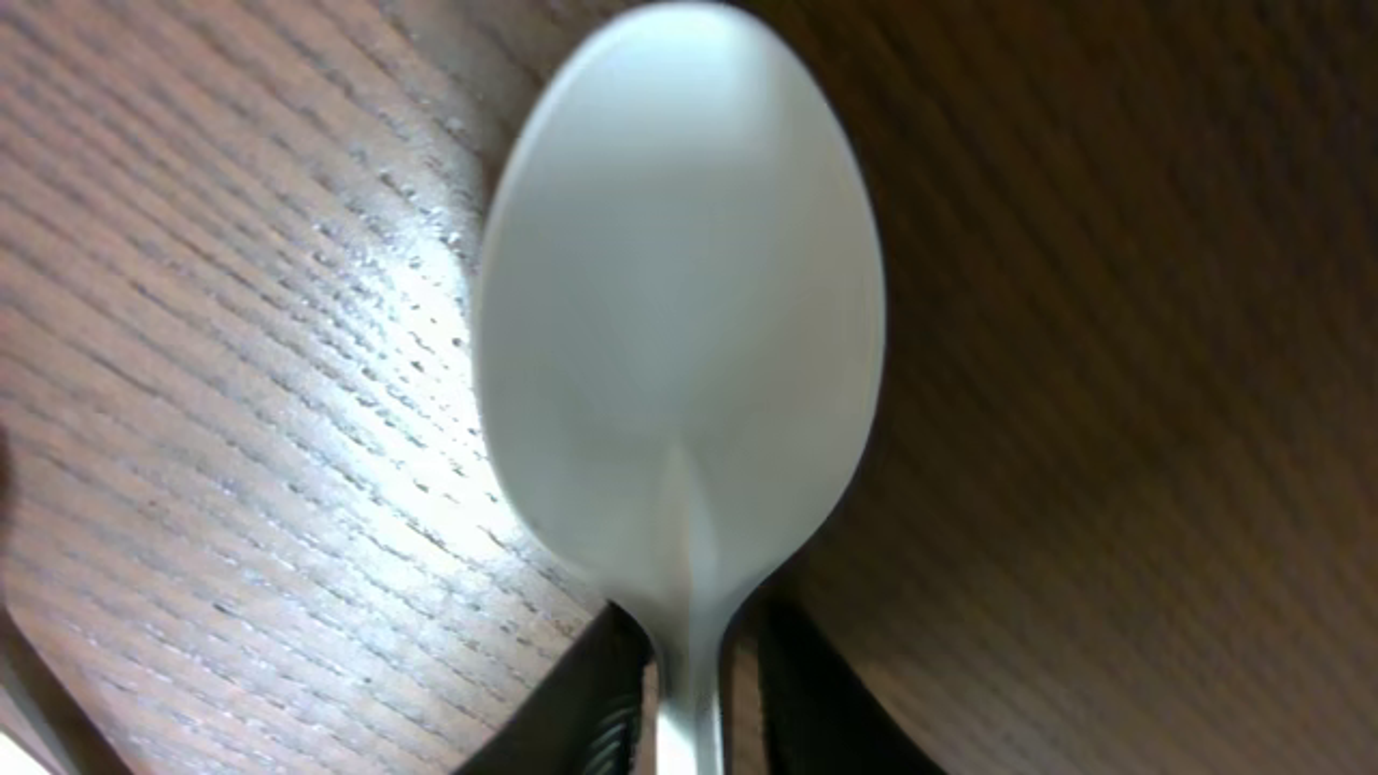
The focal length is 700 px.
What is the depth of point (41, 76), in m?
0.062
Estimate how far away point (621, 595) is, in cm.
8.6
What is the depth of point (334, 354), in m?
0.075
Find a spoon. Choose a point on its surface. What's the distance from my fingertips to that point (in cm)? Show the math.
Where the fingertips would meet: pixel (688, 635), depth ~ 9.5 cm
Spoon: pixel (681, 315), depth ~ 7.0 cm
Forward = object depth - fingertip depth = 7.0 - 9.5 = -2.5 cm
Right of the fingertips ~ 0.0 cm
Down from the fingertips ~ -4.1 cm
Straight-line distance = sqrt(forward**2 + right**2 + down**2) = sqrt((-2.5)**2 + 0.0**2 + (-4.1)**2) = 4.8 cm
